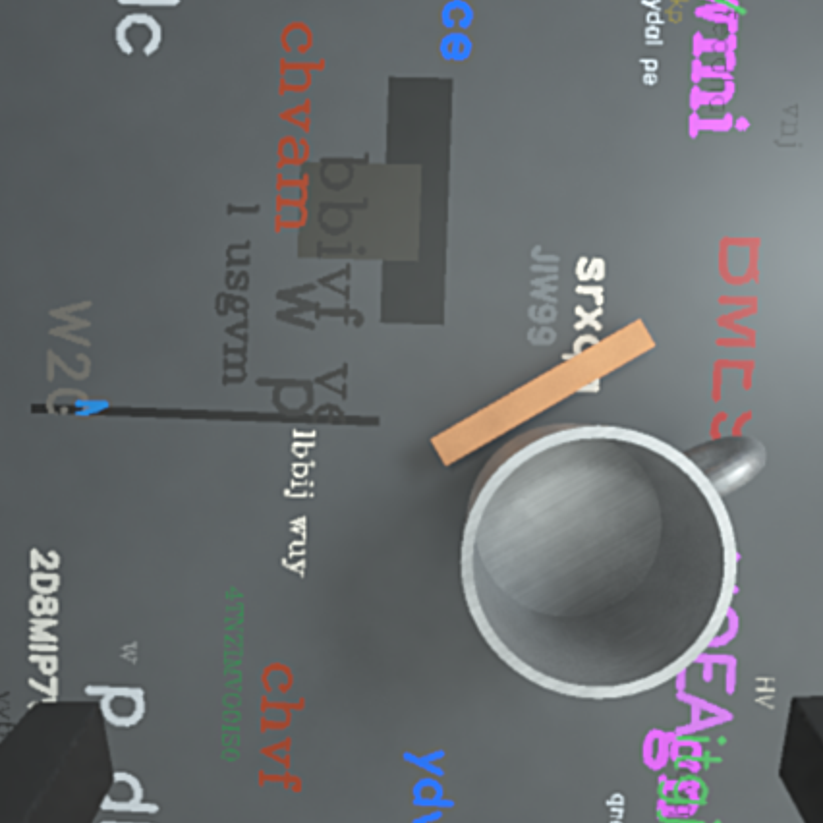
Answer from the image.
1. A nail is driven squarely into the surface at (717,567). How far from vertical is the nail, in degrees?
88
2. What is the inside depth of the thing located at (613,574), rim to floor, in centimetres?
8.1
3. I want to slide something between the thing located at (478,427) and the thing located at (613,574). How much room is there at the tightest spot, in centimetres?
0.5
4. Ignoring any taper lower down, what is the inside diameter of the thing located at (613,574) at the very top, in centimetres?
7.8
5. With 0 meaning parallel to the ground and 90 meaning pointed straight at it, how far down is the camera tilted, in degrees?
85
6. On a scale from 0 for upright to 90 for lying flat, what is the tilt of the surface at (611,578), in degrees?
90
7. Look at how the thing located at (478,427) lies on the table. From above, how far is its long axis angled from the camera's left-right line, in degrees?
30
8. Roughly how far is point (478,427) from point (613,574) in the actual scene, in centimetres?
8.3
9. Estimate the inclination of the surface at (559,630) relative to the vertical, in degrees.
1
